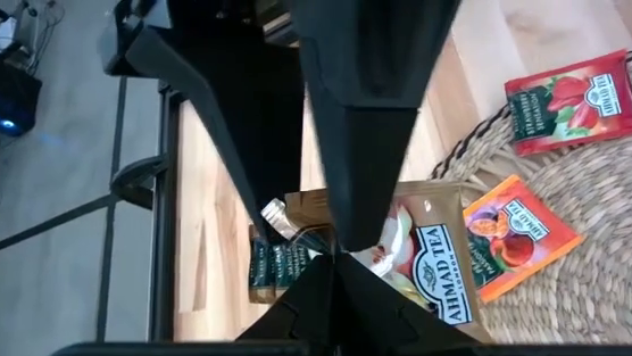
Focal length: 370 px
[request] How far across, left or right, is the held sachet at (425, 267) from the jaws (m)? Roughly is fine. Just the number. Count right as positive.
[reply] 0.03
